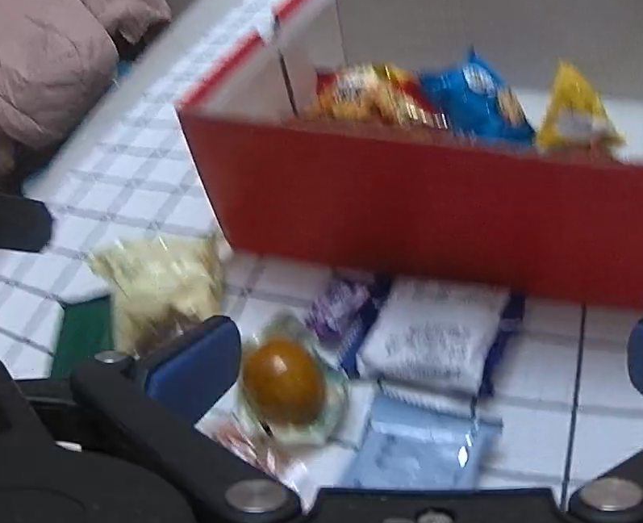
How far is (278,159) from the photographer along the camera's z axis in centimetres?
29.6

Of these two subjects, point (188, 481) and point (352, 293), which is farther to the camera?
point (352, 293)

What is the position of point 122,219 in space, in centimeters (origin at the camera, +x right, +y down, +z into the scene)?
(-14.9, -2.7, 43.1)

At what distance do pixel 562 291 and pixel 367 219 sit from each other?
10.8cm

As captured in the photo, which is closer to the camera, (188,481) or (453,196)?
(188,481)

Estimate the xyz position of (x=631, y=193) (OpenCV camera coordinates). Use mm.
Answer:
(127, -26, 223)

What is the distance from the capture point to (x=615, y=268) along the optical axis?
0.264 meters

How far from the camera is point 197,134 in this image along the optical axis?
30.9 cm

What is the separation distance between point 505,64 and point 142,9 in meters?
0.935

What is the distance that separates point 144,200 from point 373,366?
0.237 metres

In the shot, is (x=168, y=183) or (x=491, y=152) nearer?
(x=491, y=152)

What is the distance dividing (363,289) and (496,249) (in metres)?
0.077

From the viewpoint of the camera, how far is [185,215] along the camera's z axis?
1.371 ft

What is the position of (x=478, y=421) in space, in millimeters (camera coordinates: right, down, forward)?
(65, 71, 248)

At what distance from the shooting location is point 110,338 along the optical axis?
33.9 cm

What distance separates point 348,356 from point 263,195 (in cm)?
9.7

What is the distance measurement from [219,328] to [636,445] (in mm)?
211

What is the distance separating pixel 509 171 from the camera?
0.240 metres

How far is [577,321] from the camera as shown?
0.293 m

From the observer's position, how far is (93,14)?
3.505ft

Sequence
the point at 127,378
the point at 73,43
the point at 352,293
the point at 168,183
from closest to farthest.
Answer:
the point at 127,378, the point at 352,293, the point at 168,183, the point at 73,43

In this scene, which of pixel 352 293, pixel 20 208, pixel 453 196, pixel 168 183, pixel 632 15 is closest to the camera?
pixel 20 208

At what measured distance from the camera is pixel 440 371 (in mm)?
276
